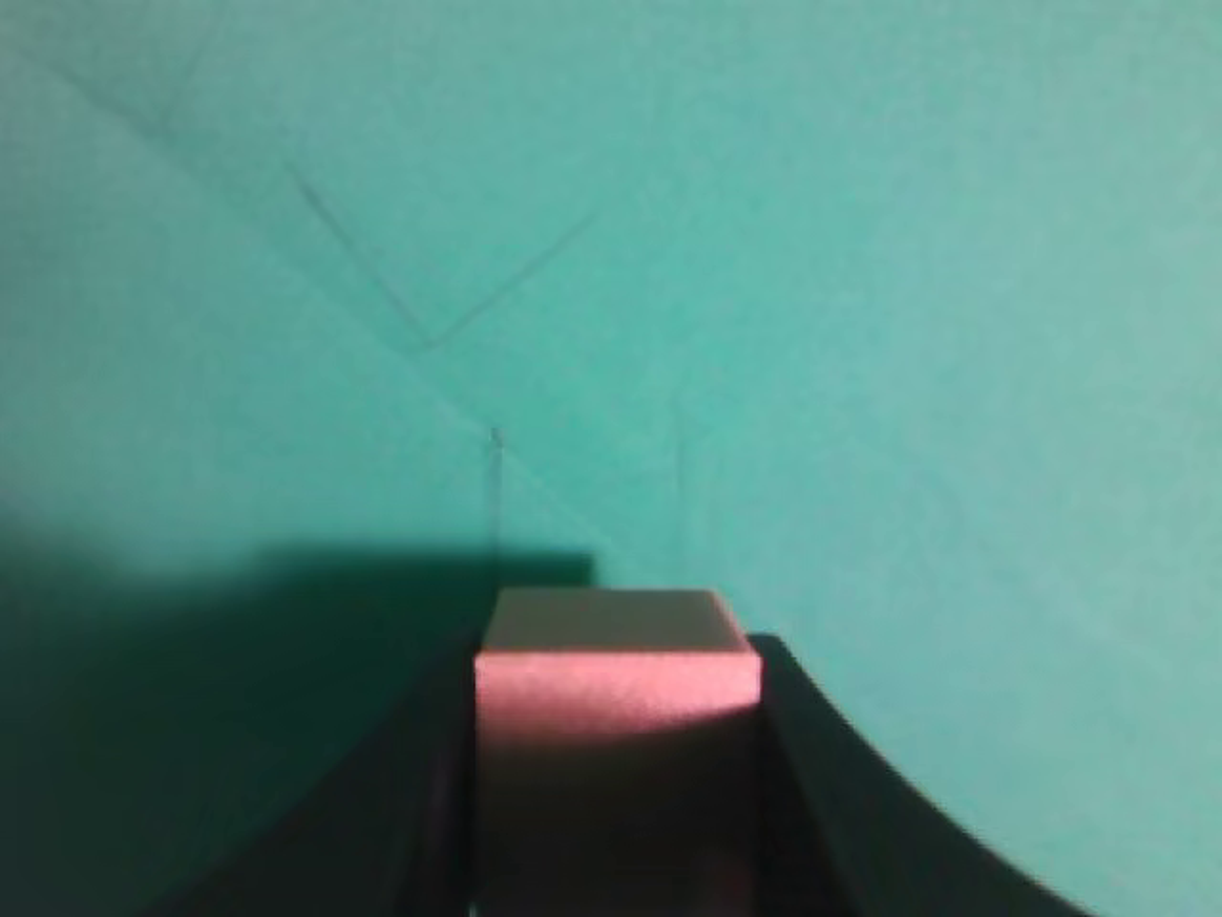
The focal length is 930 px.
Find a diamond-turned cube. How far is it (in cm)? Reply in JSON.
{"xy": [617, 698], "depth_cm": 9.9}
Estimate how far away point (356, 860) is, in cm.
7.1
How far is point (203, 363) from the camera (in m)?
0.142
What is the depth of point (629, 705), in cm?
9.9
